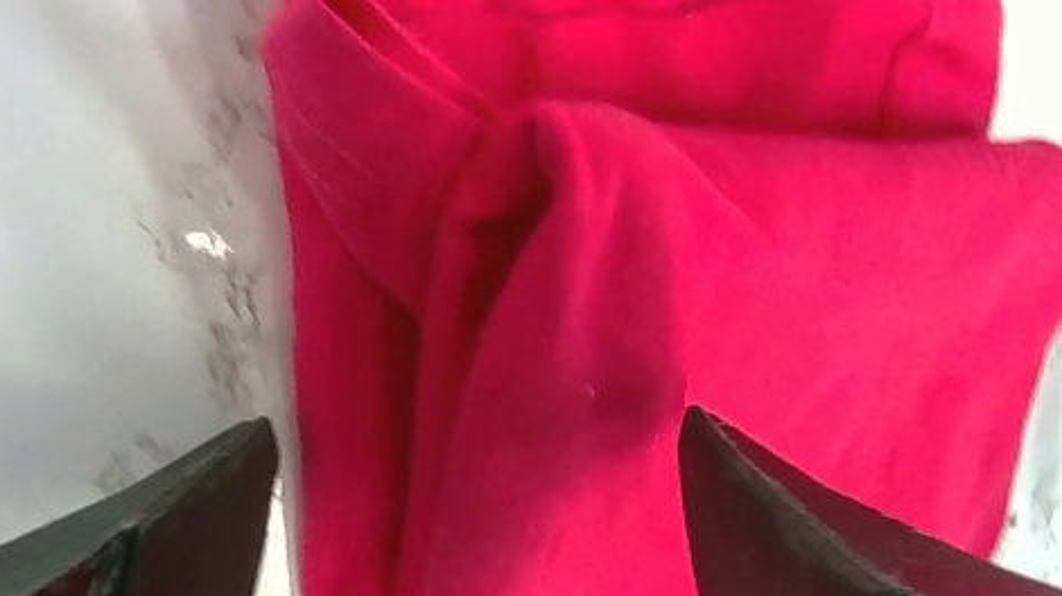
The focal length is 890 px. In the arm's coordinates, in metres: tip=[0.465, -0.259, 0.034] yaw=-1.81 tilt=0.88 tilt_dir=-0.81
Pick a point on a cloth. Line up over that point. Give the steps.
Cloth: pixel (638, 154)
Where the gripper would land: (468, 439)
Offset right in the picture ≈ 0.011 m
Offset up in the picture ≈ 0.046 m
Picture right, in the arm's axes = (cos(yaw), sin(yaw)) = (cos(-1.81), sin(-1.81)) = (-0.237, -0.972)
Picture up, in the arm's axes = (-sin(yaw), cos(yaw)) = (0.972, -0.237)
Move = offset right × picture right + offset up × picture up = 0.011 × (-0.237, -0.972) + 0.046 × (0.972, -0.237) = (0.042, -0.022) m
Goal = tip + move = (0.465, -0.259) + (0.042, -0.022) = (0.507, -0.281) m
Distance to move = √(0.042² + (-0.022)²) = 0.047 m
Lined up before moving (within 0.02 m)? 0.047 ≥ 0.02, so no
